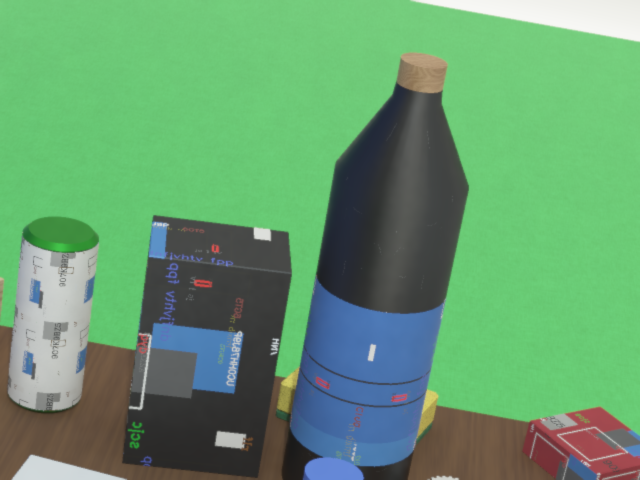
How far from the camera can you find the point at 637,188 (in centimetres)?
416.0

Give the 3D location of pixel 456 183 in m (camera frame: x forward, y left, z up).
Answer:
(1.046, -0.086, 0.036)

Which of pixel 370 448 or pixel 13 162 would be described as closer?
pixel 370 448

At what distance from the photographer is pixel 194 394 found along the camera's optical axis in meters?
1.115

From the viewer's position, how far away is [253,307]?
42.93 inches

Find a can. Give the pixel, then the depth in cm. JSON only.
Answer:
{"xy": [52, 314], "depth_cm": 114.2}

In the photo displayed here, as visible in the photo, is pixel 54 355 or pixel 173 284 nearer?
pixel 173 284

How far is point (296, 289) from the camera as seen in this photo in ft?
10.854

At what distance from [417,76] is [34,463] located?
13.54 inches

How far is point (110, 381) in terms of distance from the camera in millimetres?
1235

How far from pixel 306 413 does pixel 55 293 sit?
0.192 meters

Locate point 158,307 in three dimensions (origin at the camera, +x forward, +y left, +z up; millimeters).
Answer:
(1087, 106, -44)

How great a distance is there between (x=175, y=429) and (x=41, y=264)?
0.145 m

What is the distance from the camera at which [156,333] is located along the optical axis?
109.5 centimetres

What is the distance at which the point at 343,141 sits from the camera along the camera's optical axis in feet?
13.558

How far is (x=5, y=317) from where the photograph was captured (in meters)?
3.006

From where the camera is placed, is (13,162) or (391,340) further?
(13,162)
